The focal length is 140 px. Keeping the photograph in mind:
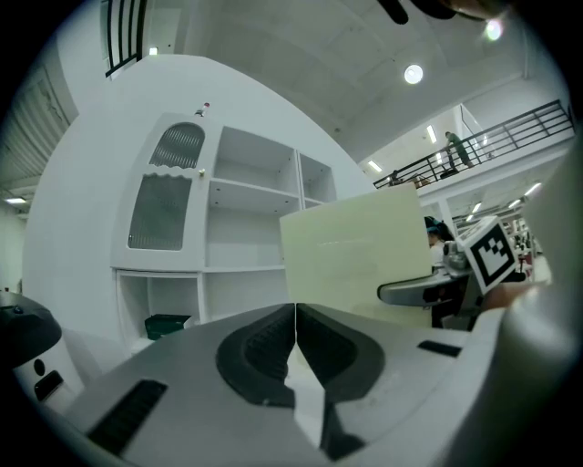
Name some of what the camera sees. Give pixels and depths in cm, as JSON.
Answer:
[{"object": "slab", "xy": [355, 260], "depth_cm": 19.1}, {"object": "shelf", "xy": [247, 238], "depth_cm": 70.3}]

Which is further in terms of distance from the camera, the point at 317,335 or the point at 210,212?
the point at 210,212

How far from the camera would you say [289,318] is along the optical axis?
3.79 inches

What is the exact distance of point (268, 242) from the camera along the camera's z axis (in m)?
0.760

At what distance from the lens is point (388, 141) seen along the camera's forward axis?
12.344 feet

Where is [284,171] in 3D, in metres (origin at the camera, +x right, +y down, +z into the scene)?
(-0.047, -0.370, 0.789)

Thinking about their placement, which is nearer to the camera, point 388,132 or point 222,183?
point 222,183

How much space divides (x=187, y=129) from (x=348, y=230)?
0.707 meters

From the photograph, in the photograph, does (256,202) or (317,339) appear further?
(256,202)

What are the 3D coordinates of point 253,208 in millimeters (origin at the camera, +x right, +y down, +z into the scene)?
(-207, -132, 712)

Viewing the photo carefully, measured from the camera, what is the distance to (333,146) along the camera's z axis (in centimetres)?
148.7

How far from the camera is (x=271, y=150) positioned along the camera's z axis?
2.293ft

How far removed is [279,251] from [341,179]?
1.066 m

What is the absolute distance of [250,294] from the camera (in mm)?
654

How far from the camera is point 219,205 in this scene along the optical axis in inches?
25.22

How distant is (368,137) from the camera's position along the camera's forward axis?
400.3 cm

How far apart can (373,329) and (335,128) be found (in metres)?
5.639

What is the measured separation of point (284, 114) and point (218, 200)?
1232mm
